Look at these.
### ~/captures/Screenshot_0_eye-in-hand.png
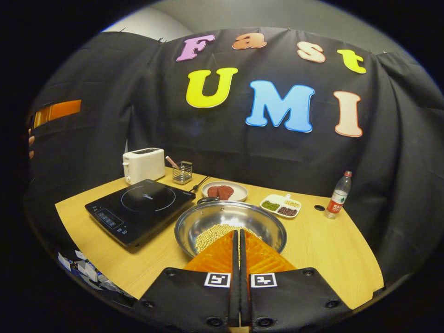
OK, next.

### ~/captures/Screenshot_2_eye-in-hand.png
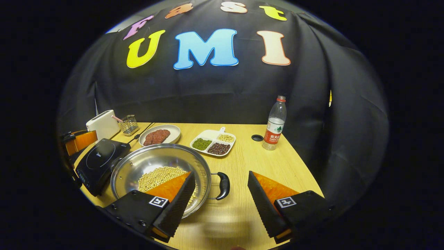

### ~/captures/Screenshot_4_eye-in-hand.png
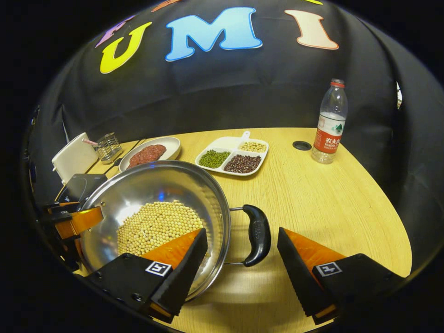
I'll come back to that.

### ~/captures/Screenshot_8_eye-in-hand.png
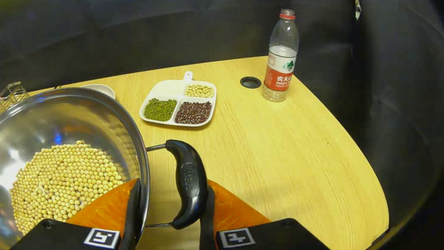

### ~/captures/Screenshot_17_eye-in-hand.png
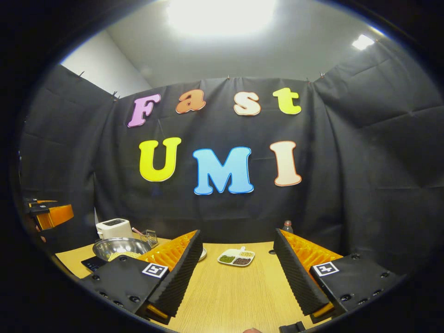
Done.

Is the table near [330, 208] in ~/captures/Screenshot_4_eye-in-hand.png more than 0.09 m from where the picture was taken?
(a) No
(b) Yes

(b)

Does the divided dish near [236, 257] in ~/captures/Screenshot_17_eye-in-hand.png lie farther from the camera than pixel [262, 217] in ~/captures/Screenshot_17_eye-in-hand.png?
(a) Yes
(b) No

(b)

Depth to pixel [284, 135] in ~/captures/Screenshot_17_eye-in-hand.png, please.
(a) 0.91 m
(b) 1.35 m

(a)

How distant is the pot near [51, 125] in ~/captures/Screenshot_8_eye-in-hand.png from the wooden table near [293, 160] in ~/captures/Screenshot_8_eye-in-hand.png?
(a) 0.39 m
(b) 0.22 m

(a)

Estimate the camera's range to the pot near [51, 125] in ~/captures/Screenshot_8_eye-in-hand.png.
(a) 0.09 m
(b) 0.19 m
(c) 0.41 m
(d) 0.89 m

(b)

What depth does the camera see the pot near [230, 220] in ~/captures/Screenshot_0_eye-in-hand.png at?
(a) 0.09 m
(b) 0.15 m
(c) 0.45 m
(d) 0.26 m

(c)

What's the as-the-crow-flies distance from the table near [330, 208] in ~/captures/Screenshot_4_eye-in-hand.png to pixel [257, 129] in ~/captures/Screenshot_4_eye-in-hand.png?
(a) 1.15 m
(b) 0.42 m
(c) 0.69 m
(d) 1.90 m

(b)

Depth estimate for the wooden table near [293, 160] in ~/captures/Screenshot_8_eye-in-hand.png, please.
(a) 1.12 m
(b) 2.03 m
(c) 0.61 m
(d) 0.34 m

(d)

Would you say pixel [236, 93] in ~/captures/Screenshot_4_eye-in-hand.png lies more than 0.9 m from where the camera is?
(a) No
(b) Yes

(a)

